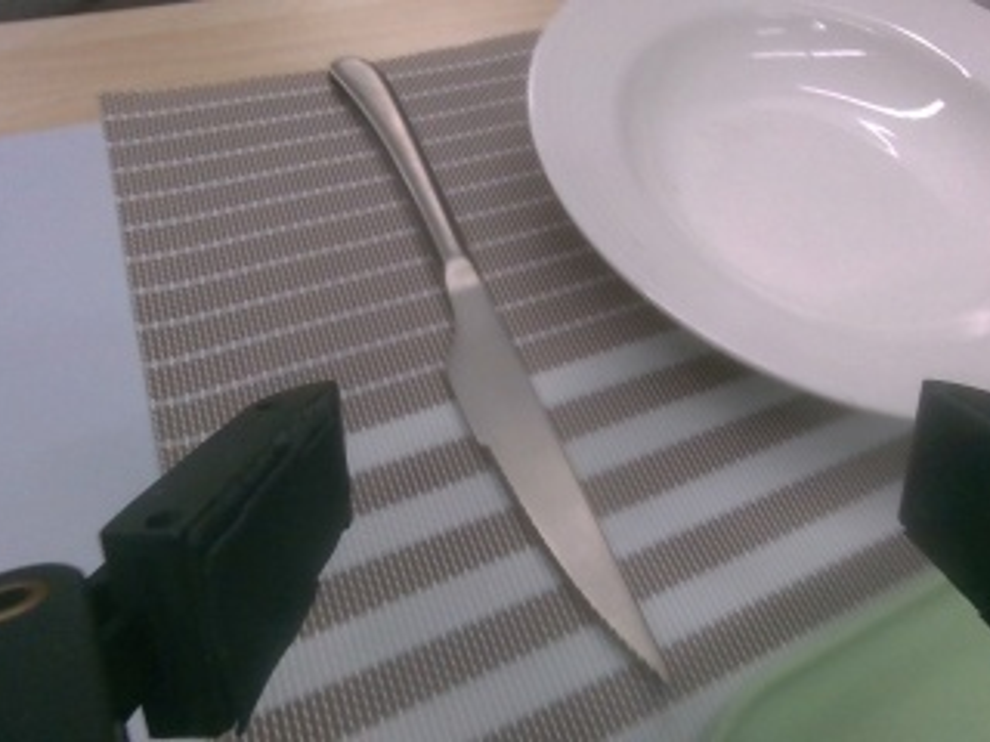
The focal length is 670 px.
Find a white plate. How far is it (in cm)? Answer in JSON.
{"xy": [864, 187], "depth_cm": 23.8}
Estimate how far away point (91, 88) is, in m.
0.231
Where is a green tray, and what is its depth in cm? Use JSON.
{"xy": [904, 697], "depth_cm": 15.2}
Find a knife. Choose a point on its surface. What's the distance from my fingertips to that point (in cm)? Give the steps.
Where the fingertips would meet: at (617, 409), depth ≈ 11.2 cm
Knife: at (512, 384), depth ≈ 18.5 cm
Ahead = object depth − fingertip depth = 18.5 − 11.2 = 7.3 cm
Right of the fingertips ≈ -2.2 cm
Down from the fingertips ≈ -0.2 cm
Total distance = √(ahead² + right² + down²) = √(7.3² + (-2.2)² + (-0.2)²) = 7.6 cm
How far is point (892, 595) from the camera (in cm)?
16.5
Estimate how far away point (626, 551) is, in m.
0.166
